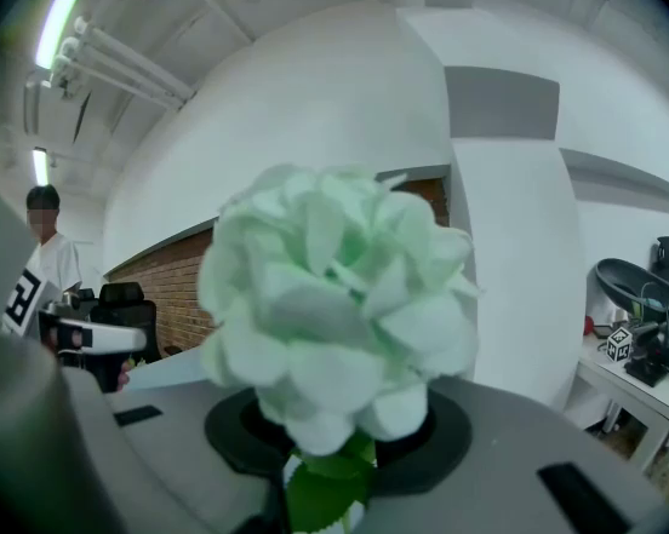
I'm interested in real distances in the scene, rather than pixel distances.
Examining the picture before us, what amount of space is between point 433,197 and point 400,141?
0.242 metres

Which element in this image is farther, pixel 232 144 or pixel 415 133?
pixel 232 144

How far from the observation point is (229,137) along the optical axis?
0.805 m

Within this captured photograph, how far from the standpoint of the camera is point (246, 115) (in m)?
0.774

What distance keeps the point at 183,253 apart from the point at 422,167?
1524mm

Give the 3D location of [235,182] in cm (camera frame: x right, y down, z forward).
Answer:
(-46.6, -39.8, 76.6)

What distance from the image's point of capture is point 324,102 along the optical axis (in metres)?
0.622

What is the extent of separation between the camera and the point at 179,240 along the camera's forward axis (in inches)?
45.34

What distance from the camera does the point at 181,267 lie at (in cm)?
114.0

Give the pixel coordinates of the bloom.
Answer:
[339,308]

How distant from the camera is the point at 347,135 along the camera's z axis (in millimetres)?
588

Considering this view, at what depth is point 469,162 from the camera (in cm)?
41.1

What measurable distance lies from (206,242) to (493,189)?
1404 mm

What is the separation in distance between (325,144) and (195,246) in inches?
41.44

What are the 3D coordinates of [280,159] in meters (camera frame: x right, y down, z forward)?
(-0.225, -0.444, 0.683)

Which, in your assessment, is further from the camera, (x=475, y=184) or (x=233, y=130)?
(x=233, y=130)

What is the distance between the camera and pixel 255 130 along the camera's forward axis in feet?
2.432

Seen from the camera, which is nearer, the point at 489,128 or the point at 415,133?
the point at 489,128

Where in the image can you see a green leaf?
[327, 491]
